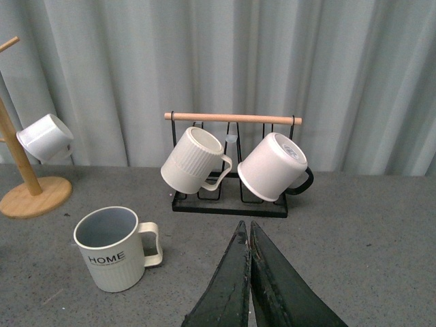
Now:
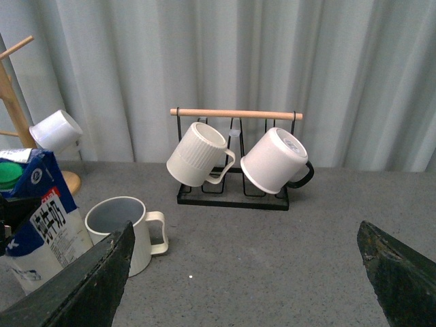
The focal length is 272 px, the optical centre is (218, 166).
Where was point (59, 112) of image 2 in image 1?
[48, 116]
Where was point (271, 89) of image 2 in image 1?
[269, 91]
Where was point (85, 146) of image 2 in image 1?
[77, 150]
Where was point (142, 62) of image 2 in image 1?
[134, 64]
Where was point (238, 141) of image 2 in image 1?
[235, 146]
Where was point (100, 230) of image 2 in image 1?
[89, 244]
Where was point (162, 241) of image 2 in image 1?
[156, 252]
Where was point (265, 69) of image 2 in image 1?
[262, 71]
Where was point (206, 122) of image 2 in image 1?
[201, 126]
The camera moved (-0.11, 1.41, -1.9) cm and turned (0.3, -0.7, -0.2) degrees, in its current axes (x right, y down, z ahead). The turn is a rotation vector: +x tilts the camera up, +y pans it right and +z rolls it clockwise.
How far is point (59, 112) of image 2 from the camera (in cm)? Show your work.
Match in image 1: (48, 116)
Lens distortion: small
With the camera's turn undone = (48, 116) rotated by (-0.3, 0.7, 0.2) degrees = (53, 117)
Parallax in x = 53 - 59 = -6 px, too small to triangulate
Depth by eye: about 53.8 cm
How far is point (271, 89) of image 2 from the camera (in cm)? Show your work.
Match in image 1: (269, 91)
Lens distortion: small
With the camera's turn undone = (269, 91) rotated by (-0.3, 0.7, 0.2) degrees = (273, 93)
Parallax in y = 93 - 89 = 4 px, too small to triangulate
Depth by eye: about 62.1 cm
